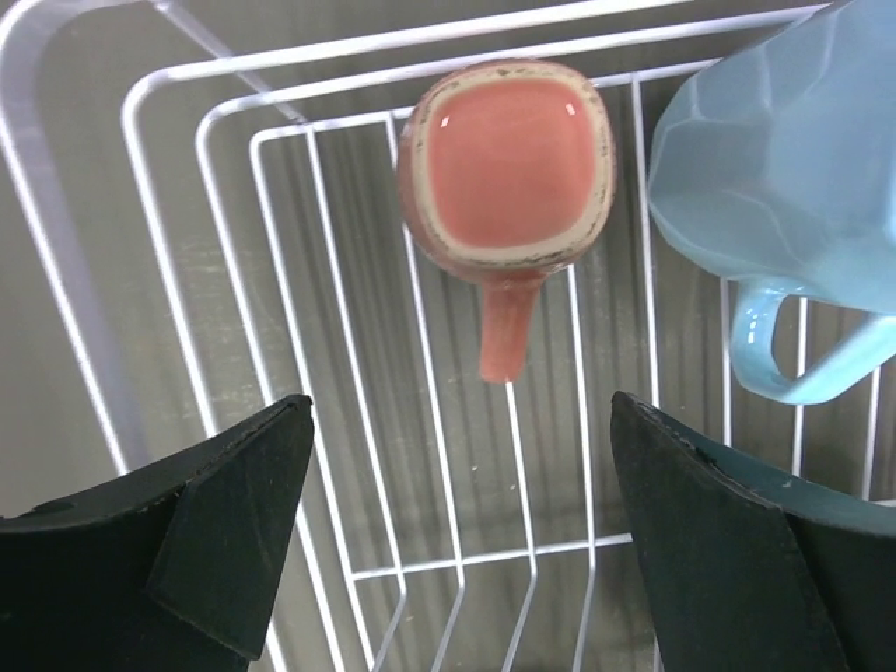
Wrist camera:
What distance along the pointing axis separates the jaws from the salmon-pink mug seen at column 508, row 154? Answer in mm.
23 millimeters
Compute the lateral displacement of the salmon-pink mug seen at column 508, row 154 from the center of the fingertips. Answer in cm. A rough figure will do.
right by 1 centimeter
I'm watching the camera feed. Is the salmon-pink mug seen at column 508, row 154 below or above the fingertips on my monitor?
above
